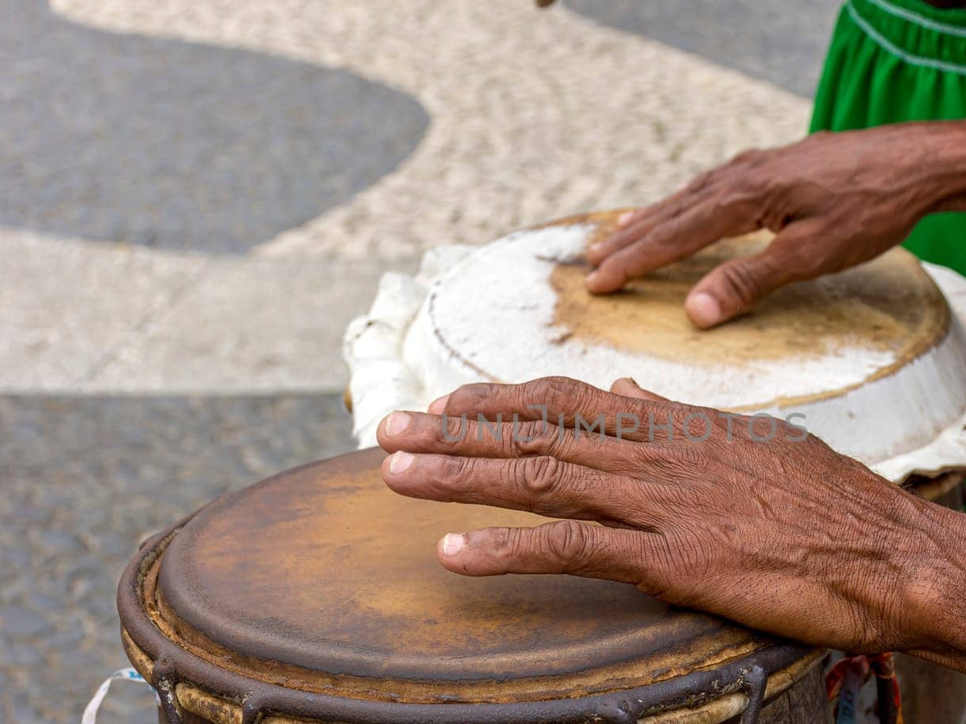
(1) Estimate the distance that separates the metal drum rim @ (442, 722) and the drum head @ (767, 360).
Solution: ~27.1 cm
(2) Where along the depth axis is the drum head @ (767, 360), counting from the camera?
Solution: ~87.8 cm
